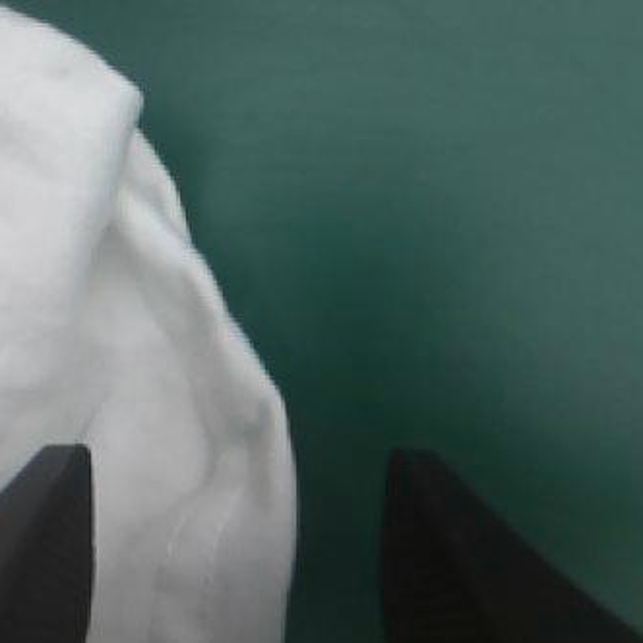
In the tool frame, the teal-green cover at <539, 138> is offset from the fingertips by 5 centimetres right, 4 centimetres up and 4 centimetres forward.
